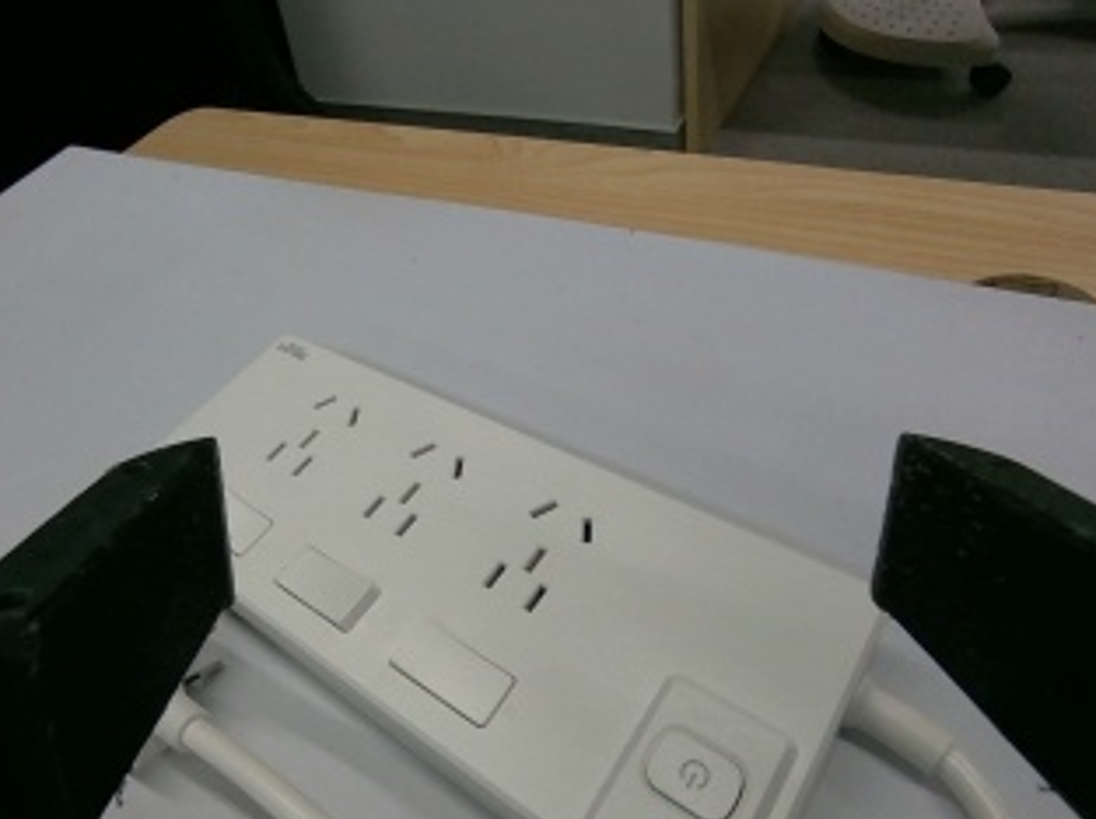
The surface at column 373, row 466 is 0.025 m above the tabletop.
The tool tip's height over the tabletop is 0.106 m.
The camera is 0.193 m above the tabletop.
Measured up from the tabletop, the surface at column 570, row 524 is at 0.025 m.
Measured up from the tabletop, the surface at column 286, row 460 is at 0.025 m.
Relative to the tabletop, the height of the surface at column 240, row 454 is 0.025 m.
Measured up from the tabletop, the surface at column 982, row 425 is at 0.000 m.
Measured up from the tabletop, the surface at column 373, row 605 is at 0.025 m.
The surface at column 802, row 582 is 0.025 m above the tabletop.
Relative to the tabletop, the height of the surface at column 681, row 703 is 0.026 m.
